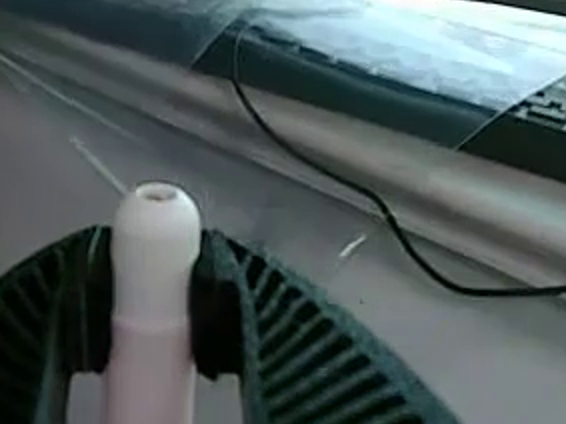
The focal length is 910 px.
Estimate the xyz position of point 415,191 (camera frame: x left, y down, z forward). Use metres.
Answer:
(-0.056, -0.009, 0.398)

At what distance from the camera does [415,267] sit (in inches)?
16.88

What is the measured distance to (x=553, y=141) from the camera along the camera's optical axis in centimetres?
39.7

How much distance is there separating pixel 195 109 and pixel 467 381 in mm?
184

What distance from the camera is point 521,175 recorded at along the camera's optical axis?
40.8cm

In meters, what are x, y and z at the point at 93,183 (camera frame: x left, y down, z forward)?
(0.112, -0.016, 0.531)

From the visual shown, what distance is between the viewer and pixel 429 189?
0.395m

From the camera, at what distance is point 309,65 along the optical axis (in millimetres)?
436

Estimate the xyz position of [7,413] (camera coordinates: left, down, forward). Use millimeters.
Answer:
(29, 21, 95)

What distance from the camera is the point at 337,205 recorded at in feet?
1.455

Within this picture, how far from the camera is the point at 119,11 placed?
476mm

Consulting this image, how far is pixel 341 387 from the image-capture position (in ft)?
0.330

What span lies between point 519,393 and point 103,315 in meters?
0.332

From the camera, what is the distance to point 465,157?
0.415 m

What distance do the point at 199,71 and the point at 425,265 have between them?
0.487 ft
